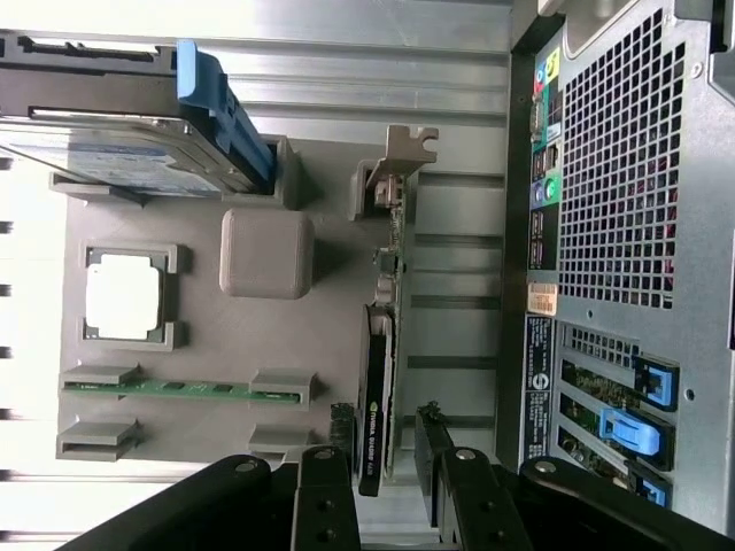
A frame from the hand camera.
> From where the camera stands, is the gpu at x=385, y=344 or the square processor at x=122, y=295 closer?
The gpu
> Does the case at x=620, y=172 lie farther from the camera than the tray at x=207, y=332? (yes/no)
No
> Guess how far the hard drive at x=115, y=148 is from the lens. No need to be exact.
17 centimeters
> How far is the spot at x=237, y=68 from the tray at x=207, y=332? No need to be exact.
17 centimeters
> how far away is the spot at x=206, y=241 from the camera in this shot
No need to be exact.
28 centimeters
